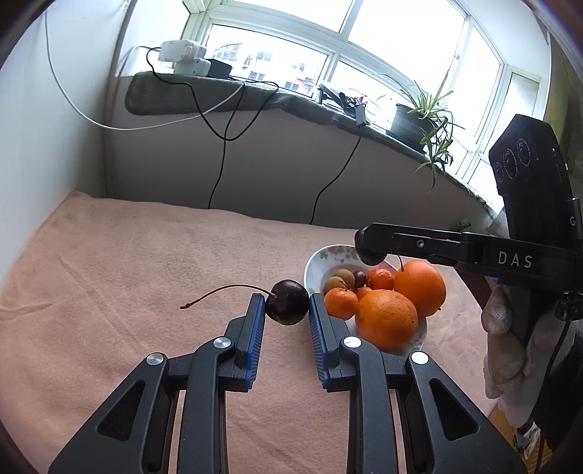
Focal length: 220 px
Depth to pixel [396, 193], please. (Unit: centimetres) Round it. Don't use digits.
=> Fifty-six centimetres
Depth to pixel [302, 200], please. (Unit: centimetres) Round it. Don't use digits.
=> Fifty centimetres
Depth to pixel [298, 428], please. (Unit: centimetres) Round it. Don't use digits.
=> Thirteen centimetres
Depth to pixel [171, 97], please. (Unit: centimetres) Round it. Don't use digits.
=> Thirty centimetres
Depth to pixel [253, 216], please. (Unit: centimetres) Round it. Don't use digits.
=> Fifty centimetres
Depth to pixel [285, 340], please. (Unit: centimetres) Round it. Don't use digits.
=> Twenty centimetres
